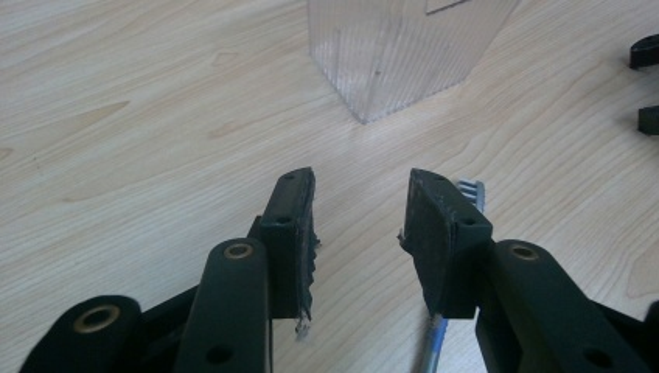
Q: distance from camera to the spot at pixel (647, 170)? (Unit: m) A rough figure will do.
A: ~0.23 m
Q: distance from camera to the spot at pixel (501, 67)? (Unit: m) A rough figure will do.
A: ~0.26 m
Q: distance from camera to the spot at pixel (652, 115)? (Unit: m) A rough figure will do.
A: ~0.23 m
